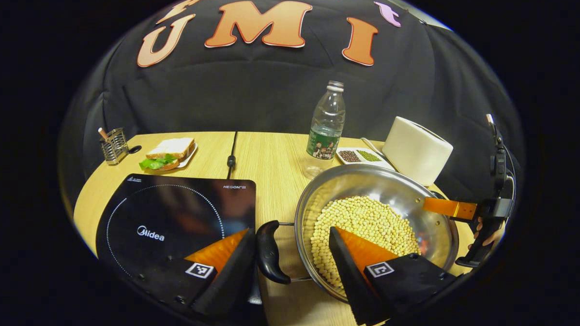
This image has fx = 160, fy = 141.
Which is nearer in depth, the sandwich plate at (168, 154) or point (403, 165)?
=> In the depth comparison of the sandwich plate at (168, 154) and point (403, 165), the closer one is the sandwich plate at (168, 154).
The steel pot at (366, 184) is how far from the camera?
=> The steel pot at (366, 184) appears at a camera distance of 247 mm.
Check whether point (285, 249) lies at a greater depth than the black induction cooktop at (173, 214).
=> yep
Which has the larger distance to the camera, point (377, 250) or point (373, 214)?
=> Comparing point (377, 250) with point (373, 214), the object at greater depth is point (373, 214).
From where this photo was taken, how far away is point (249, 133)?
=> The scene depth at point (249, 133) is 536 mm.
